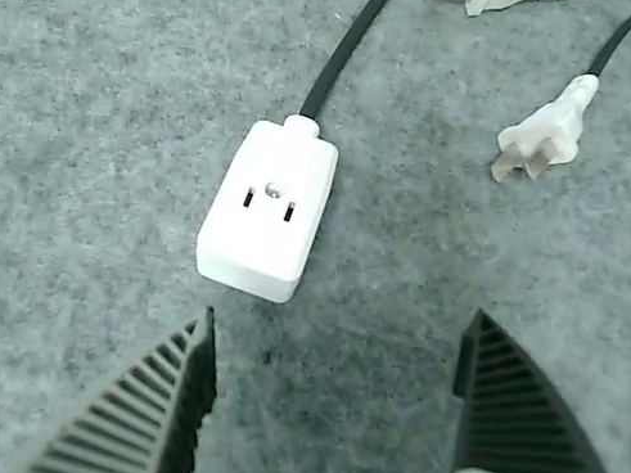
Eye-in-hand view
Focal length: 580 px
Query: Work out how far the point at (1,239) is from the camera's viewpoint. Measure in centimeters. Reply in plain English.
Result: The point at (1,239) lies at roughly 16.7 centimeters from the camera.
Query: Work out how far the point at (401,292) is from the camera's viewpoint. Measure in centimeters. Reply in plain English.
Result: The point at (401,292) lies at roughly 17.7 centimeters from the camera.
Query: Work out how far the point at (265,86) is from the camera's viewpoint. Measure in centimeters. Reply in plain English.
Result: The point at (265,86) lies at roughly 19.7 centimeters from the camera.
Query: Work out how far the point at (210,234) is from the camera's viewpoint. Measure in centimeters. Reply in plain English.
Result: The point at (210,234) lies at roughly 15.1 centimeters from the camera.
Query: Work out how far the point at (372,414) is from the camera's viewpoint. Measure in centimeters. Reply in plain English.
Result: The point at (372,414) lies at roughly 16.4 centimeters from the camera.
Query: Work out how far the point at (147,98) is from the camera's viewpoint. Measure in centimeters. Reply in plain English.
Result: The point at (147,98) lies at roughly 18.9 centimeters from the camera.
